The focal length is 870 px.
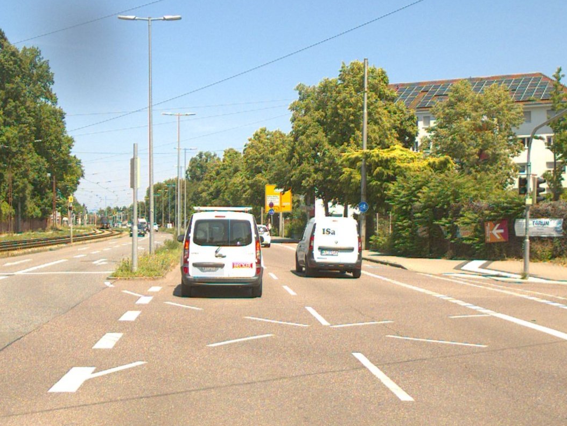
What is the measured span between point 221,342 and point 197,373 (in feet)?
8.15

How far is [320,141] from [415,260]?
1634 inches

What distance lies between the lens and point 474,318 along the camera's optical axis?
48.5 ft

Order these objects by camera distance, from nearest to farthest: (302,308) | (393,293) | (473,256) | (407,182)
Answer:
(302,308), (393,293), (473,256), (407,182)

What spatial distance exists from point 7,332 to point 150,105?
20.5m

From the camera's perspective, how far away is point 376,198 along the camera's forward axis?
53084 millimetres

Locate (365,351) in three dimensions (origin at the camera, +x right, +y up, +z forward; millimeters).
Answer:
(1003, -1603, 10639)

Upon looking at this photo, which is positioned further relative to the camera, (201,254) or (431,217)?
(431,217)

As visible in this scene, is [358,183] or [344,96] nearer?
[358,183]

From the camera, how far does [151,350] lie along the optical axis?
34.2 feet

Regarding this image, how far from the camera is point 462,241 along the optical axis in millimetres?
39272

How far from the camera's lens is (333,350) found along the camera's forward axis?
10.7m

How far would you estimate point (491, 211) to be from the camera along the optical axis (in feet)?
123

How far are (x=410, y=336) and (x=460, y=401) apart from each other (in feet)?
15.4

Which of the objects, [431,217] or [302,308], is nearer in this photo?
[302,308]

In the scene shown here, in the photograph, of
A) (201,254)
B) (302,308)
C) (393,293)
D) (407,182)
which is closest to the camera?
(302,308)

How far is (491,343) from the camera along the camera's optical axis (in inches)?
460

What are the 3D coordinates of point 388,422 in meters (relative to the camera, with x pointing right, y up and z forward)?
(0.81, -1.53, 6.73)

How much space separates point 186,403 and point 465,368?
347 centimetres

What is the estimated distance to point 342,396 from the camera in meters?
7.78

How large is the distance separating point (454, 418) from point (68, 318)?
27.5 ft

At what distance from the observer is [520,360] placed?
1027cm

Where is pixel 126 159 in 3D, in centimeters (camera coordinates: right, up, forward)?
(-449, 146, 2470)
